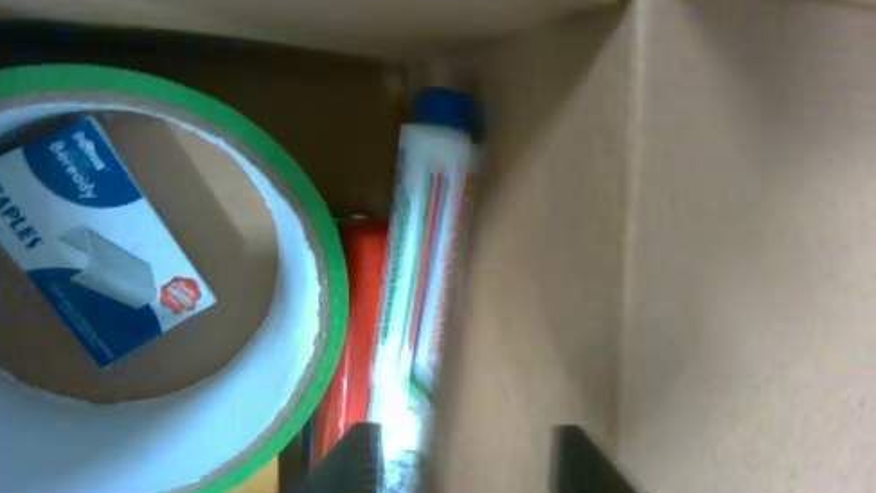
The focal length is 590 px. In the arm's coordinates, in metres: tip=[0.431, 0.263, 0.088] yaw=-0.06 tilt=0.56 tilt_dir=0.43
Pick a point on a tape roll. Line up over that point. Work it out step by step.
Tape roll: pixel (38, 465)
Spot straight below the gripper: (373, 359)
Error right in the image: about -0.066 m
Error up in the image: about -0.014 m
Image right, in the arm's axes = (cos(yaw), sin(yaw)) = (cos(-0.06), sin(-0.06)) = (0.998, -0.060)
Image up, in the arm's axes = (-sin(yaw), cos(yaw)) = (0.060, 0.998)
Move = error right * image right + error up * image up = -0.066 * (0.998, -0.060) + (-0.014) * (0.060, 0.998) = (-0.067, -0.010) m
Target = tip + move = (0.431, 0.263) + (-0.067, -0.010) = (0.364, 0.253) m
Distance to move = sqrt((-0.067)^2 + (-0.010)^2) = 0.068 m
Lined up before the move (within 0.02 m)? 0.068 >= 0.02, so no
